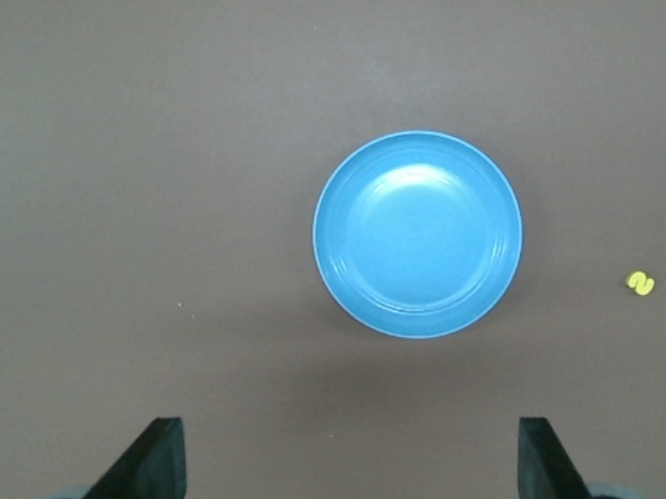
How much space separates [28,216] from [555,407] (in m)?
0.56

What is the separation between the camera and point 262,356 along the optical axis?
22.91 inches

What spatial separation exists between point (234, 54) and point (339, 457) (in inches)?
16.30

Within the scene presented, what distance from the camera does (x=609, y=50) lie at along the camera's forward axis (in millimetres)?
514

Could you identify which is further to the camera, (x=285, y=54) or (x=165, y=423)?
(x=285, y=54)

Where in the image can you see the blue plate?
(416, 234)

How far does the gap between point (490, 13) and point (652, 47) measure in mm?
162

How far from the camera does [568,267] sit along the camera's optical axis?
544mm

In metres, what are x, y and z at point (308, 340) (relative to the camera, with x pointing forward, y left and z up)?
(0.576, 0.023, -0.090)

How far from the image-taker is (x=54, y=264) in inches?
23.19

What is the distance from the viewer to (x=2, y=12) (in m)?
0.56

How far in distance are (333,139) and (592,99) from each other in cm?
25.5

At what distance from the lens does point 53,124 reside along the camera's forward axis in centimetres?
57.2

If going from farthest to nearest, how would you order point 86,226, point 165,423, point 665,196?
point 86,226
point 665,196
point 165,423

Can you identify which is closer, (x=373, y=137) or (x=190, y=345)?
(x=373, y=137)

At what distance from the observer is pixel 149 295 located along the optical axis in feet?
1.92

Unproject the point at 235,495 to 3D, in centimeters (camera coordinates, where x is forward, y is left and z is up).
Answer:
(60.2, 9.7, -25.0)

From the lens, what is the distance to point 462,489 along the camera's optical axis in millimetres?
581
